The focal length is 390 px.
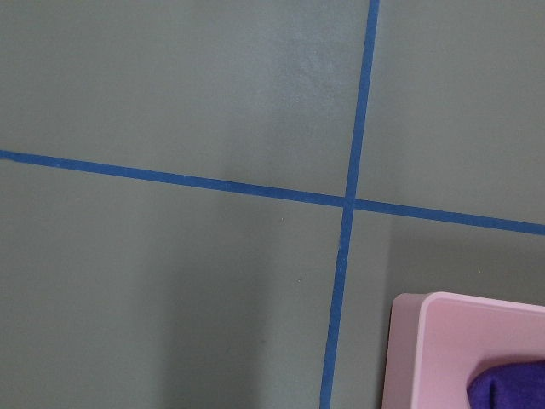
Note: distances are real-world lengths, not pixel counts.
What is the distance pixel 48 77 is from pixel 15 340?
0.852 feet

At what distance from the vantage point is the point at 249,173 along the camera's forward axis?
0.382m

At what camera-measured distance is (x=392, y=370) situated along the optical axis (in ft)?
1.069

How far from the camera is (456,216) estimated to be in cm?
37.2

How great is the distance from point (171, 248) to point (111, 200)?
3.00 inches

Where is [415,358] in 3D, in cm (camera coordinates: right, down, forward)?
(9.4, 10.3, 26.2)

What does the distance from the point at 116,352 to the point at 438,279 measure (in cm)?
30.5

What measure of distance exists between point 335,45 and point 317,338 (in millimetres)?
286

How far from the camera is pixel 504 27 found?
1.298 ft

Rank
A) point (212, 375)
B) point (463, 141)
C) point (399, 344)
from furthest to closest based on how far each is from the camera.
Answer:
1. point (463, 141)
2. point (212, 375)
3. point (399, 344)

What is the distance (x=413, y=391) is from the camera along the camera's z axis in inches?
10.10

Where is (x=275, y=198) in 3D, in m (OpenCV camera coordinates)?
(0.002, -0.004, 0.378)

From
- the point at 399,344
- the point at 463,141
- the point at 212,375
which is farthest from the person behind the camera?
the point at 463,141

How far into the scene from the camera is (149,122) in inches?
15.42

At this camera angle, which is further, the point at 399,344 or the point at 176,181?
the point at 176,181

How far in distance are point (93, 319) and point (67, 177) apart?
0.455 feet

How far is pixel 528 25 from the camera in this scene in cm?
39.5

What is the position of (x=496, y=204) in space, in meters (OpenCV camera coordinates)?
(0.211, 0.002, 0.372)

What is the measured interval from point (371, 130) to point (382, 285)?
14.9 centimetres

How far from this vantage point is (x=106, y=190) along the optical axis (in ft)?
1.258

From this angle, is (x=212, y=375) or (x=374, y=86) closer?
(x=212, y=375)

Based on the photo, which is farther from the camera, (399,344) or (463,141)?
(463,141)

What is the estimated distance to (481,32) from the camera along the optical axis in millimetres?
396
